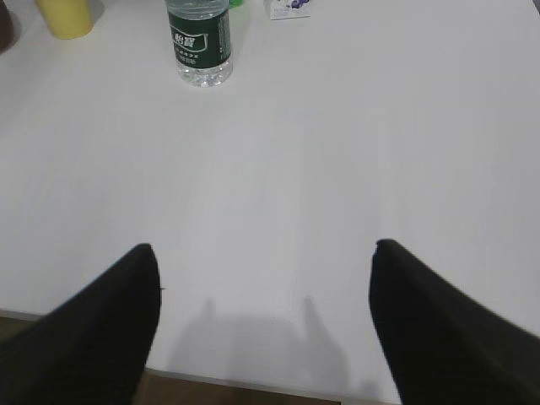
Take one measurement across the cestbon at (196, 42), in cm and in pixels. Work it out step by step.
Physical span ≈ 5.4 cm
Endpoints: (173, 44), (230, 40)
Span in the image = √((230 − 173)² + (44 − 40)²) = 57 px
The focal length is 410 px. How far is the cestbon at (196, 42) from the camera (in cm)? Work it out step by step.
Depth = focal length × physical span ÷ span in the image = 410 × 5.4 ÷ 57 = 38.8 cm
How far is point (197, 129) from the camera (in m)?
0.39
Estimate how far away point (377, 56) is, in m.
0.46
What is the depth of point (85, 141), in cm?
37.6
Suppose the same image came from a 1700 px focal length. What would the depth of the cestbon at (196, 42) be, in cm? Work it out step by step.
Depth = focal length × physical span ÷ span in the image = 1700 × 5.4 ÷ 57 = 161.1 cm
